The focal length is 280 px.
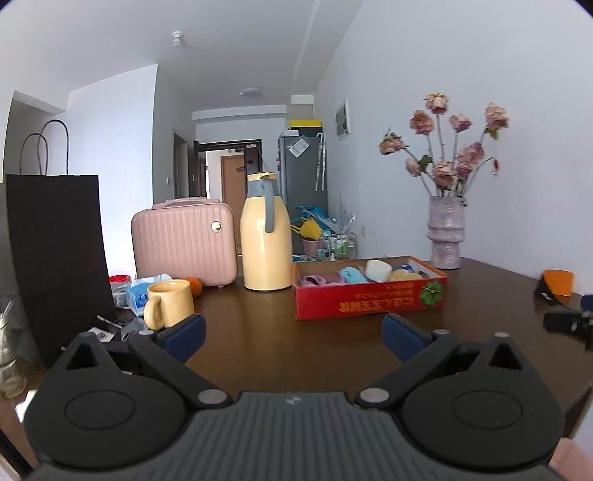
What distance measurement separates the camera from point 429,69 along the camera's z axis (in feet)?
3.417

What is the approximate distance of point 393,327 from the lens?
12.0 cm

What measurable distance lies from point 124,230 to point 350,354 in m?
3.039

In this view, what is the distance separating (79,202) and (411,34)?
1615 millimetres

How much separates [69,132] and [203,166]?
266.6 centimetres

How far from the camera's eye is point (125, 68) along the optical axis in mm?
2335

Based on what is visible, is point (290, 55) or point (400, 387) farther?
point (290, 55)

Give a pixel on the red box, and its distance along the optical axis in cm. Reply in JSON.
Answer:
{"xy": [370, 296], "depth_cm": 52.4}

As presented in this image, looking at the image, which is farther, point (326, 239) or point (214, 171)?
point (214, 171)

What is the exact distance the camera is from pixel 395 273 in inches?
25.10

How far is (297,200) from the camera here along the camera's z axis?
3.393m

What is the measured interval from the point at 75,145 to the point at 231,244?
127.73 inches

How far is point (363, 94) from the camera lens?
1.934 metres

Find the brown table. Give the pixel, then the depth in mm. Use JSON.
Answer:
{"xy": [281, 348], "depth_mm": 428}

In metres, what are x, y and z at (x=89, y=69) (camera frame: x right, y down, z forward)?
(-2.379, -1.998, 2.050)

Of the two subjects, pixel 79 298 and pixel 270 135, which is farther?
pixel 270 135

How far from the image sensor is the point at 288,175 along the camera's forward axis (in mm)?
3346

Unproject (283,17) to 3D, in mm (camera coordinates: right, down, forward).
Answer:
(-114, -2052, 1930)

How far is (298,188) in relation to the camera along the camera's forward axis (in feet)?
11.084
